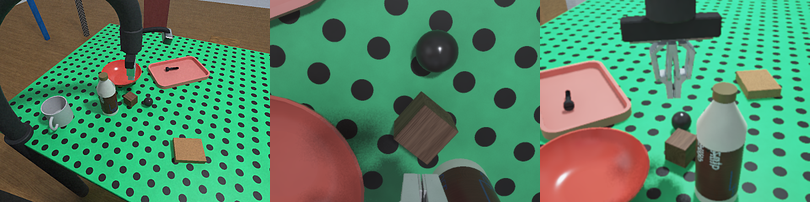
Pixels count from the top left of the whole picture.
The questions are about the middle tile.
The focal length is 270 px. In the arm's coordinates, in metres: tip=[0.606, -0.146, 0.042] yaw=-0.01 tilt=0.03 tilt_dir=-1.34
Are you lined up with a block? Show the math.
Block: at (424, 128)
Spot straight below the gripper: (412, 129)
Offset right in the picture ≈ 0.010 m
Offset up in the picture ≈ 0.001 m
Picture right, in the arm's axes = (cos(yaw), sin(yaw)) = (cos(-0.01), sin(-0.01)) = (1.000, -0.010)
Picture up, in the arm's axes = (-sin(yaw), cos(yaw)) = (0.010, 1.000)
Move = offset right * picture right + offset up * picture up = 0.010 * (1.000, -0.010) + 0.001 * (0.010, 1.000) = (0.010, 0.001) m
Goal = tip + move = (0.606, -0.146) + (0.010, 0.001) = (0.616, -0.145) m
Length of the move = sqrt(0.010^2 + 0.001^2) = 0.010 m
Lined up (within 0.02 m)? 0.010 < 0.02, so yes
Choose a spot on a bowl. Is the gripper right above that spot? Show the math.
Bowl: at (276, 158)
Spot straight below the gripper: (412, 129)
Offset right in the picture ≈ -0.142 m
Offset up in the picture ≈ -0.055 m
Picture right, in the arm's axes = (cos(yaw), sin(yaw)) = (cos(-0.01), sin(-0.01)) = (1.000, -0.010)
Picture up, in the arm's axes = (-sin(yaw), cos(yaw)) = (0.010, 1.000)
Move = offset right * picture right + offset up * picture up = -0.142 * (1.000, -0.010) + (-0.055) * (0.010, 1.000) = (-0.143, -0.054) m
Goal = tip + move = (0.606, -0.146) + (-0.143, -0.054) = (0.463, -0.200) m
Length of the move = sqrt((-0.143)^2 + (-0.054)^2) = 0.153 m
Lined up (within 0.02 m)? 0.153 >= 0.02, so no
